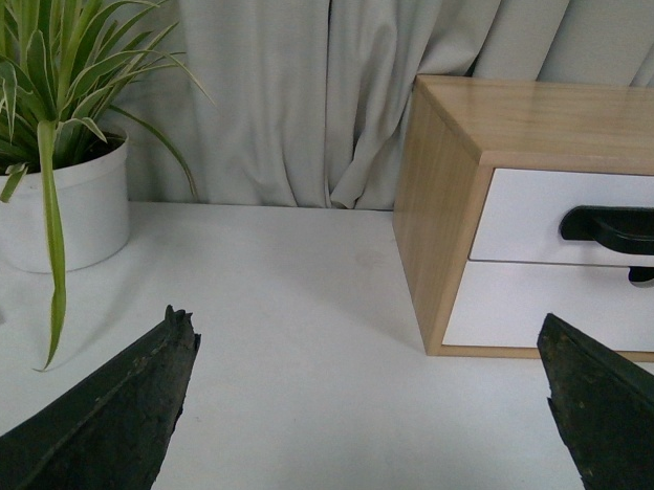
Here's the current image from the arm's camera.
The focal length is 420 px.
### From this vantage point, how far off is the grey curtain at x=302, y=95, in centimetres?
Estimated at 55.7cm.

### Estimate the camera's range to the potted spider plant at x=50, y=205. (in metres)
0.358m.

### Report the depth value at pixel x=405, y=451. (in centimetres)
33.3cm or so.

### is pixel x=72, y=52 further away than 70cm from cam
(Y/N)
N.

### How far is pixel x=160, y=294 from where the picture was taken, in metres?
Looks like 0.474m.

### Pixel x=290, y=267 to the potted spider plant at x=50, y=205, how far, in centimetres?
Straight line: 26.9cm.

